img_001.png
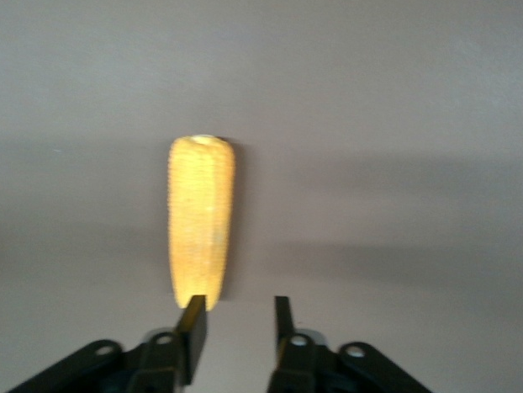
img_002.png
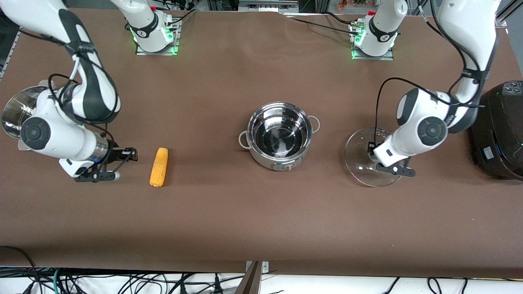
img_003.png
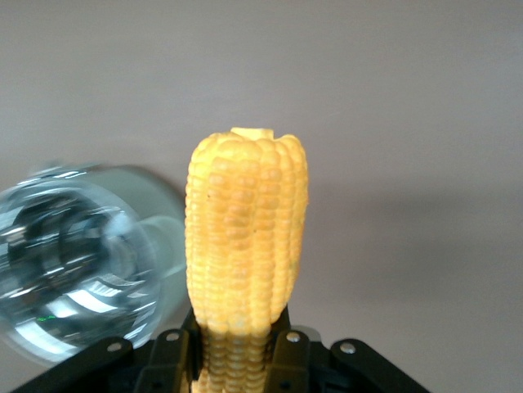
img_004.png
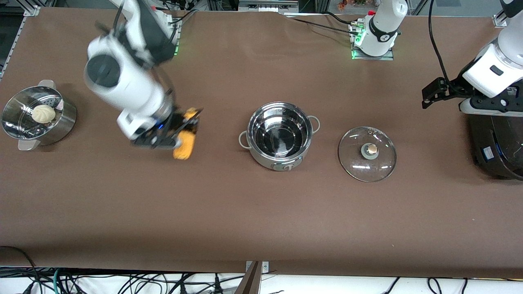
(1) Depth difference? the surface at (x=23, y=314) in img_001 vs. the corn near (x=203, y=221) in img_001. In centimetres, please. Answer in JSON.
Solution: {"result_cm": 8.7}
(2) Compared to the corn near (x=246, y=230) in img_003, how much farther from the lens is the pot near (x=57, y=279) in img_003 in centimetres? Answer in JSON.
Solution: {"result_cm": 30.9}
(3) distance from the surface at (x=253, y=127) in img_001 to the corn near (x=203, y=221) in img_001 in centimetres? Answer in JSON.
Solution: {"result_cm": 9.0}
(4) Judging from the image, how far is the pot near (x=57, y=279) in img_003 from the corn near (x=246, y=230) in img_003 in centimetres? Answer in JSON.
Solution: {"result_cm": 42.2}
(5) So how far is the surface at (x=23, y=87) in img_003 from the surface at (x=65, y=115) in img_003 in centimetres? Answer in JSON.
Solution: {"result_cm": 7.9}
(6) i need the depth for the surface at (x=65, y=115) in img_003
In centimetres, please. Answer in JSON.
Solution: {"result_cm": 47.3}
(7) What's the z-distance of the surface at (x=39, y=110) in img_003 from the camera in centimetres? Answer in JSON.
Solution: {"result_cm": 47.9}
